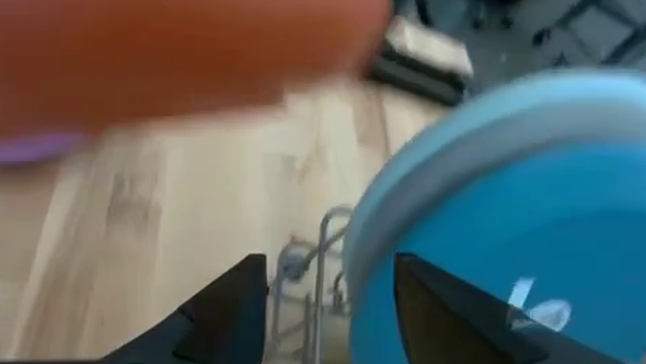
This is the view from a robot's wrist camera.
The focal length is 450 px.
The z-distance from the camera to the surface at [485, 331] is 3 in.
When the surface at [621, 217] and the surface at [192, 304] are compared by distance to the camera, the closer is the surface at [192, 304].
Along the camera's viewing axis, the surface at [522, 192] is 10 in out.
